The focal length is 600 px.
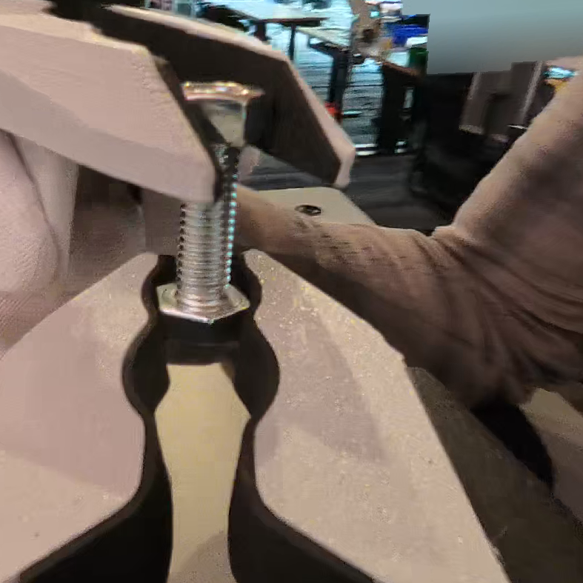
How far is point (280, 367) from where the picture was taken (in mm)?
94

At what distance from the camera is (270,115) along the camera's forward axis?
0.324 feet

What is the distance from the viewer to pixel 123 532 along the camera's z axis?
2.60 inches

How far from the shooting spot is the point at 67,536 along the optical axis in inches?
2.51

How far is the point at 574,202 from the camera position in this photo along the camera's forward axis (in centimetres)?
34.5

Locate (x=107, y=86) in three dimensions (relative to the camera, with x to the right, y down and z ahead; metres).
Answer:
(-0.028, -0.030, 0.087)

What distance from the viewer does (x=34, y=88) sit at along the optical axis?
3.51 inches

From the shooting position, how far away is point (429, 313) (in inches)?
13.83

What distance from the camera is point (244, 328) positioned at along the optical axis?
0.345ft

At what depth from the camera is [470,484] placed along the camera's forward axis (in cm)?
7.8
